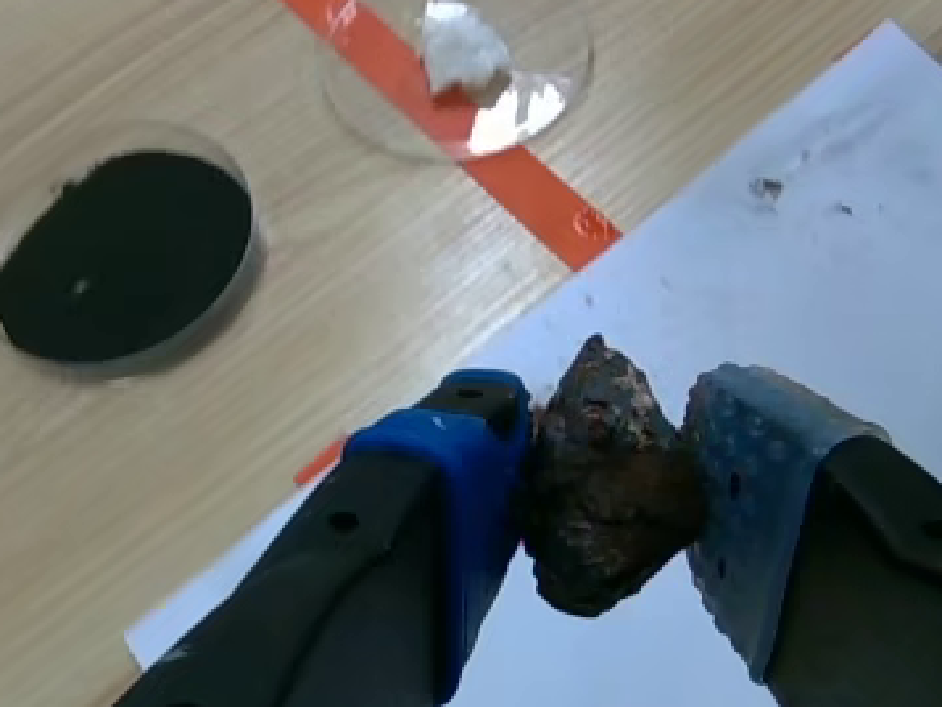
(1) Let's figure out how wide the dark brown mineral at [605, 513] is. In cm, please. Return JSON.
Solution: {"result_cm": 2.5}
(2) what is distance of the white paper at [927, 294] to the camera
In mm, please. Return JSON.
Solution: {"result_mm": 298}
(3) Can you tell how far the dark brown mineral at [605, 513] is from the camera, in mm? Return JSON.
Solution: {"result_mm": 139}
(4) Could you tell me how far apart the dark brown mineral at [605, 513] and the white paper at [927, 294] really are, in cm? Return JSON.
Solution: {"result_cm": 19.7}
